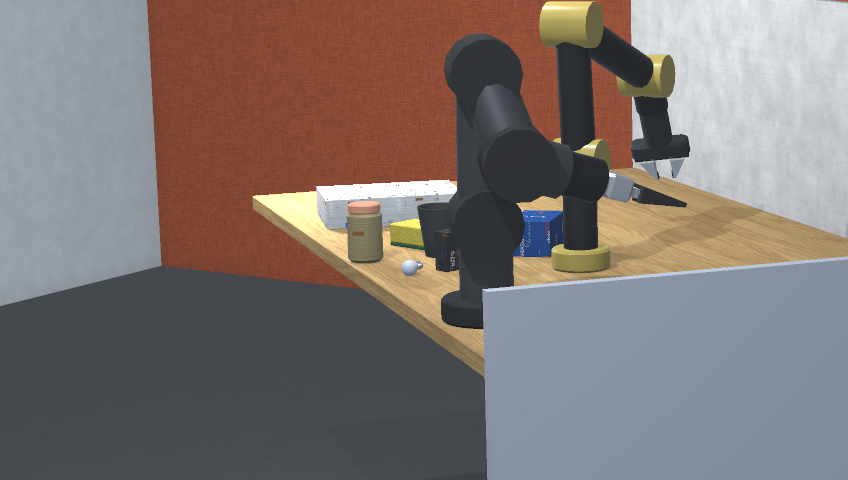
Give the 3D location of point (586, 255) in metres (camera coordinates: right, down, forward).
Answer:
(0.266, 0.025, 3.274)

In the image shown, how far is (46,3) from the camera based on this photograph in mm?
6787

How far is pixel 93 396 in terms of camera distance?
548.7 cm

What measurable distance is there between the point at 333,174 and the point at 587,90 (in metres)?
3.616

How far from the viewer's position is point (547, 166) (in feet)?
9.147

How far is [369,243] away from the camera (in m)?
3.411

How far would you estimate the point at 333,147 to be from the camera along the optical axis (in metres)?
6.794

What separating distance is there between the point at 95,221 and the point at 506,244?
14.324 ft

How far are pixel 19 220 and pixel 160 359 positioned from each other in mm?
1134

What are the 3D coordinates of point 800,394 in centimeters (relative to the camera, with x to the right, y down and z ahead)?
(53.0, 21.8, 281.7)

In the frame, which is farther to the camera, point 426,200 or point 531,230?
point 426,200

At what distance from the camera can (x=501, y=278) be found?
2917mm

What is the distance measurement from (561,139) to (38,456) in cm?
213.6

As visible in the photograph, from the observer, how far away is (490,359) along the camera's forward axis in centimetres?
267.5

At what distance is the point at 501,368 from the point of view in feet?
8.796

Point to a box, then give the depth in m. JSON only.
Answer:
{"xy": [540, 233], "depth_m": 3.423}

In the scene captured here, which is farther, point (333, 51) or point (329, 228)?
point (333, 51)

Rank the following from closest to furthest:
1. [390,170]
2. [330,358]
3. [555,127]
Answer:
[330,358] < [555,127] < [390,170]
